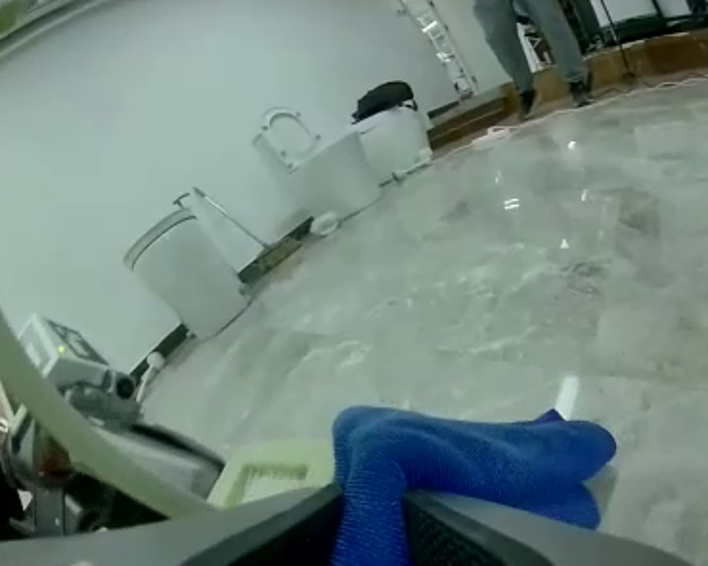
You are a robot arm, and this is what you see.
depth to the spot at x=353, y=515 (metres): 0.079
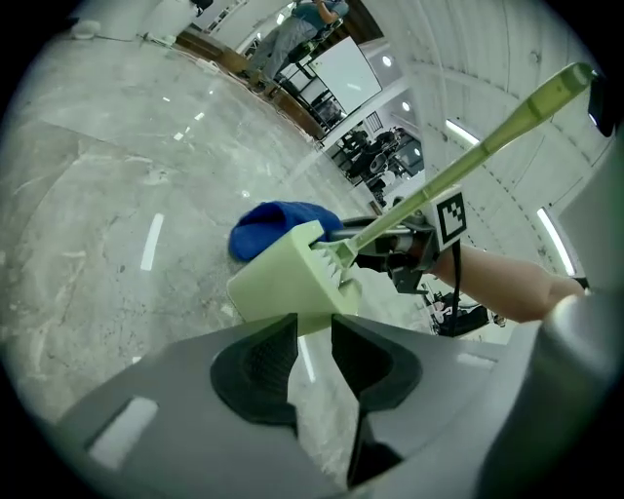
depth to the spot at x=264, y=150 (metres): 0.442
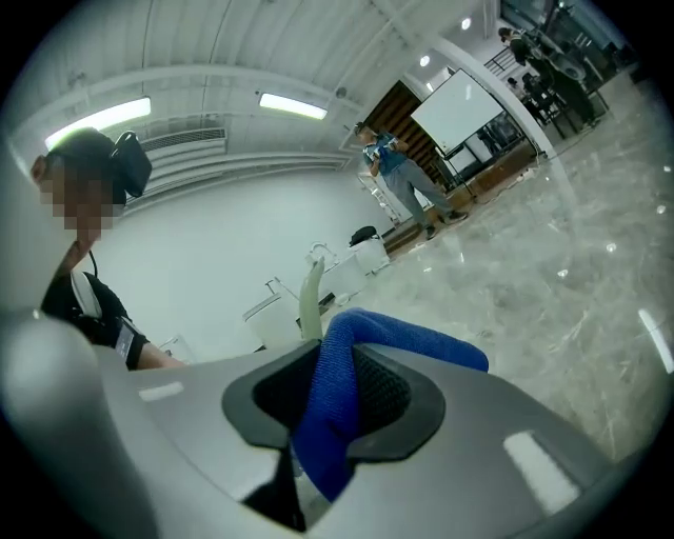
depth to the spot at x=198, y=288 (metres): 1.452
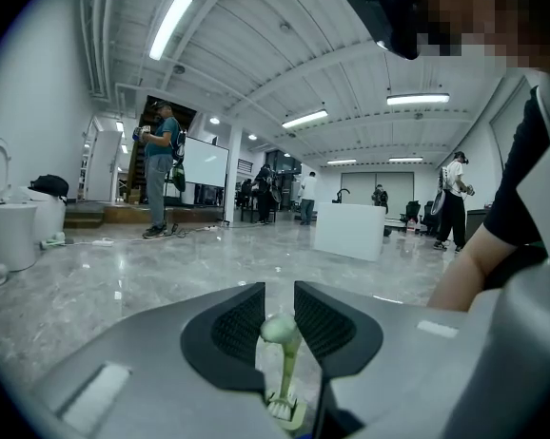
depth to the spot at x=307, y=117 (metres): 2.644
